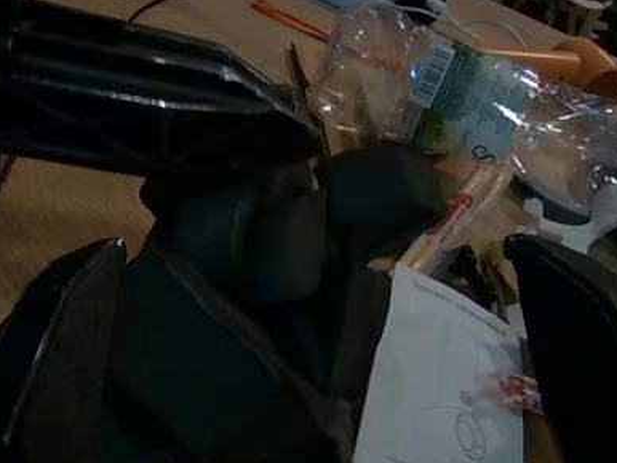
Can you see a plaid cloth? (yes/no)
No
